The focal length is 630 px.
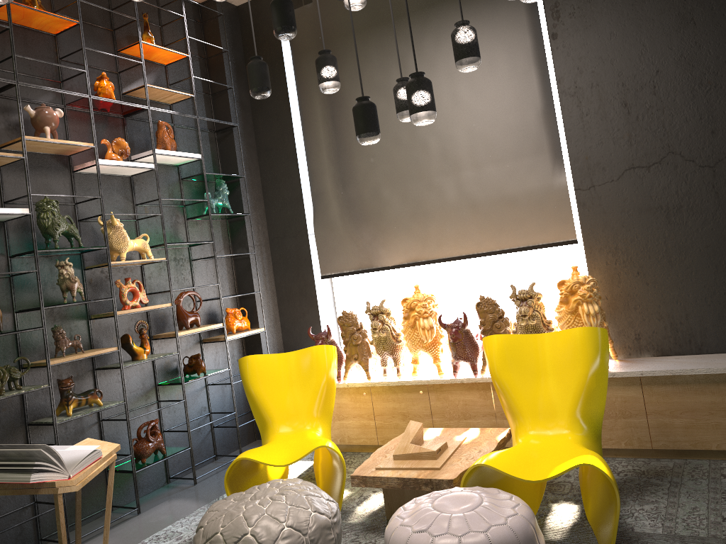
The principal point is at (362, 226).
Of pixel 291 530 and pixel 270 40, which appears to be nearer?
pixel 291 530

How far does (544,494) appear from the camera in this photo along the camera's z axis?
3.37m

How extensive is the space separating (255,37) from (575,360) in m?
4.11

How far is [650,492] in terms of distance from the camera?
3.20 metres

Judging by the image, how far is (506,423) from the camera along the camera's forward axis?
13.3ft

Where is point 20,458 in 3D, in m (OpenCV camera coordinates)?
(-1.60, 1.09, 2.93)

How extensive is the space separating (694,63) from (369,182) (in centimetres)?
247

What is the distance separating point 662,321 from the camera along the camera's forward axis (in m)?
3.96

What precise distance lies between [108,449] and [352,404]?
179cm

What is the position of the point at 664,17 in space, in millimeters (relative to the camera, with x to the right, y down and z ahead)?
(1888, -1310, 3924)

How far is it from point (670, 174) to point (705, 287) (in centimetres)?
73

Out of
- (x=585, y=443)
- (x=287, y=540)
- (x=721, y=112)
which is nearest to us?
(x=287, y=540)

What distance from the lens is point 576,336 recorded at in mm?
3192

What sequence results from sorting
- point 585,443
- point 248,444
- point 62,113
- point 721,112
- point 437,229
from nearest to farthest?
point 585,443, point 721,112, point 62,113, point 437,229, point 248,444

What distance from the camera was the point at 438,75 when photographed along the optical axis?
4903 millimetres

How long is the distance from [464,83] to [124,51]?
2613 millimetres

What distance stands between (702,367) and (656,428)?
0.45 m

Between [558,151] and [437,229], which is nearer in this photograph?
[558,151]

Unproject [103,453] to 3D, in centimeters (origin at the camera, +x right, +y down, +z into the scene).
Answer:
(-138, 121, 333)

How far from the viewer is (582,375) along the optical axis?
10.3 ft

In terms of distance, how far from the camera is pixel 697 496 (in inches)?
121

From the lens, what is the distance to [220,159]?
5.61 metres

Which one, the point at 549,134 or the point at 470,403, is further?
the point at 549,134
